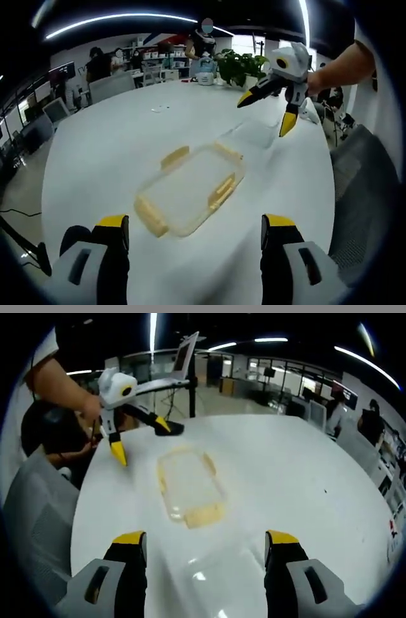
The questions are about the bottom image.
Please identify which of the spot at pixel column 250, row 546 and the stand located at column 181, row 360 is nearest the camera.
It looks like the spot at pixel column 250, row 546 is nearer.
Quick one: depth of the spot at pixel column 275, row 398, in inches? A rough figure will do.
Maybe 154 inches.
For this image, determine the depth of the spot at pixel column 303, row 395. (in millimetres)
It's roughly 3095 millimetres from the lens.
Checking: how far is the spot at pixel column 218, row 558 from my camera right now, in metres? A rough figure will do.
I'd estimate 0.16 metres.
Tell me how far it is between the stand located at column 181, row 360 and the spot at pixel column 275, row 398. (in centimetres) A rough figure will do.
approx 477 centimetres
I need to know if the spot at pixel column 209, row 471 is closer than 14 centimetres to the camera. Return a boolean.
False
